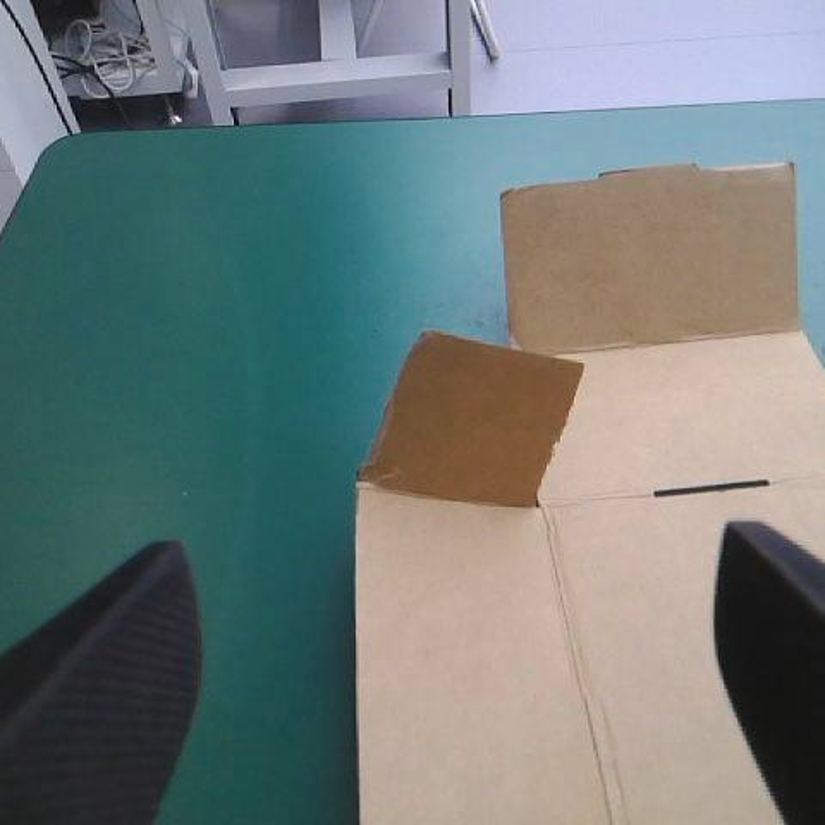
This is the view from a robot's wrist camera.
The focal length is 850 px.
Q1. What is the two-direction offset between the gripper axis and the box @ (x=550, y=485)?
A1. It's 5.5 cm right and 14.2 cm down.

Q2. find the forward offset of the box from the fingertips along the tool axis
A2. 29.1 cm forward.

